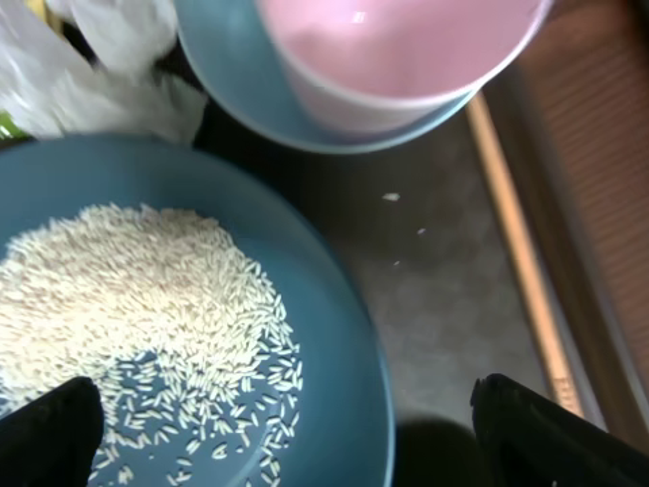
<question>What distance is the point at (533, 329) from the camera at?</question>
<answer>Roughly 19.5 cm</answer>
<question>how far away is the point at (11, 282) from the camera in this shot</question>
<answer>Roughly 17.6 cm</answer>
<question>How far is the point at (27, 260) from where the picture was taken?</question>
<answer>Roughly 17.6 cm</answer>
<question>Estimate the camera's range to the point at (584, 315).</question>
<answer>Roughly 19.5 cm</answer>
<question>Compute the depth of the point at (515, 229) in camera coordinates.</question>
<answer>Roughly 19.1 cm</answer>
